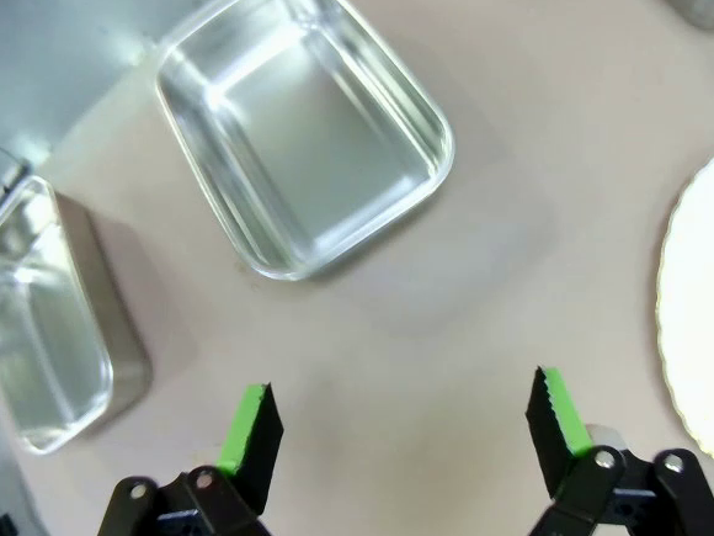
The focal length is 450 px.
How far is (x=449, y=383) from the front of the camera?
256mm

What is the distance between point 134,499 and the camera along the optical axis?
0.088m

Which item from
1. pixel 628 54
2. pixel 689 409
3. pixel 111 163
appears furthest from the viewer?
pixel 111 163

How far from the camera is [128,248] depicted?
31.0 centimetres

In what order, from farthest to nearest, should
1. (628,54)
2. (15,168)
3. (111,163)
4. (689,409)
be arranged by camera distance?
1. (15,168)
2. (111,163)
3. (628,54)
4. (689,409)

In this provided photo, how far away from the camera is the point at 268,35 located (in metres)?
0.288

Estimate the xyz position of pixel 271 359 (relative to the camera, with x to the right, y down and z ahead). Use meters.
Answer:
(-0.055, 0.058, 0.279)

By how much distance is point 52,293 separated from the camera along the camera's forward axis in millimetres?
321

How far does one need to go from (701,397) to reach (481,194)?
0.637 ft

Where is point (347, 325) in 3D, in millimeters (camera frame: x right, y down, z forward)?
(-6, 35, 272)

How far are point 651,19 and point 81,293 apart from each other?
454mm

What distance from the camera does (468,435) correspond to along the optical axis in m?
0.250

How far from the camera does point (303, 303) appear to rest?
27.9 cm

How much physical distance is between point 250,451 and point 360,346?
15.6 cm

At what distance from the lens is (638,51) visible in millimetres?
252

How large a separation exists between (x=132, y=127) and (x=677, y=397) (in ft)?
1.446

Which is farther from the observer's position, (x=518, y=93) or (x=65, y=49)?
(x=65, y=49)

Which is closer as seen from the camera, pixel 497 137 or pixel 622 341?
pixel 622 341

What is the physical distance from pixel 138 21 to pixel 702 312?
2003mm

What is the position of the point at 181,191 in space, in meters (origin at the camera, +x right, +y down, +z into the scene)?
(-0.128, -0.056, 0.307)

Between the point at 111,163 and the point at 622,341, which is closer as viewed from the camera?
the point at 622,341

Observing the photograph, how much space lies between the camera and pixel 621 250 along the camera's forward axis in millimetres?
244

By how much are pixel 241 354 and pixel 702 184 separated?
322mm
